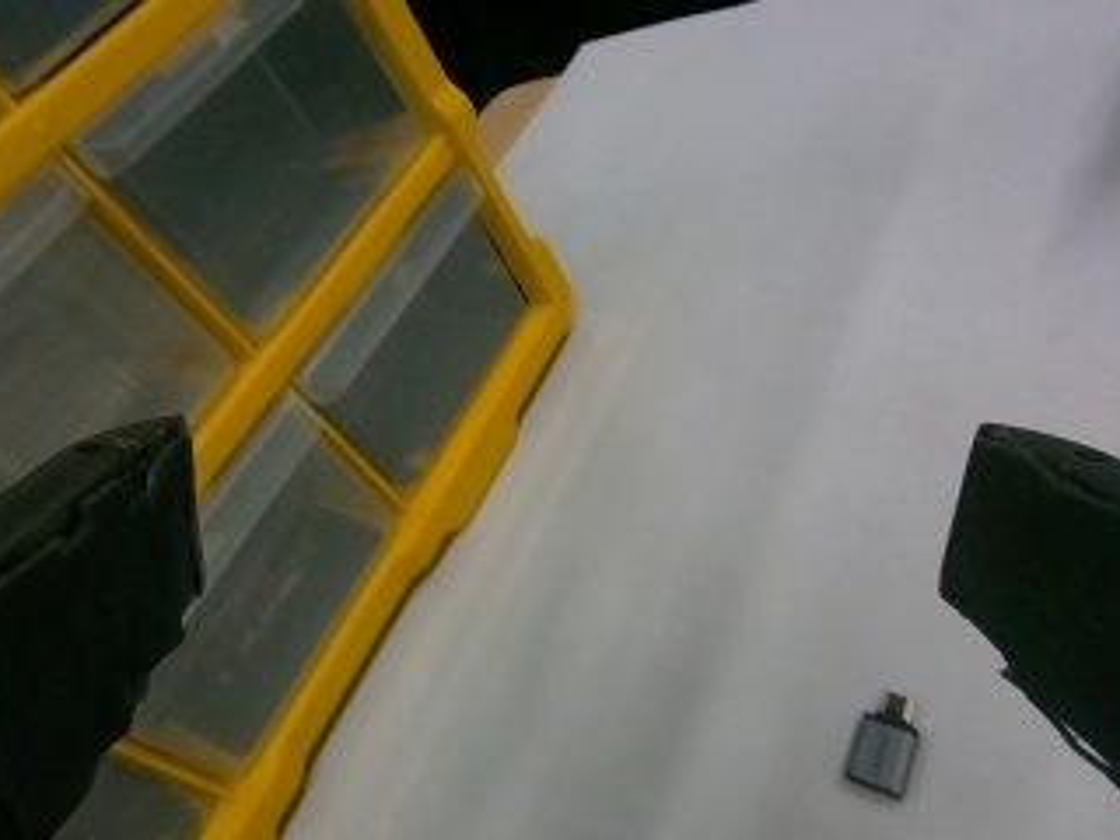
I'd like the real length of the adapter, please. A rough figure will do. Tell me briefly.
The estimated length of the adapter is 26 mm.
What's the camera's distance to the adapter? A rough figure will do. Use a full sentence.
Looking through the camera, the adapter is about 203 mm away.
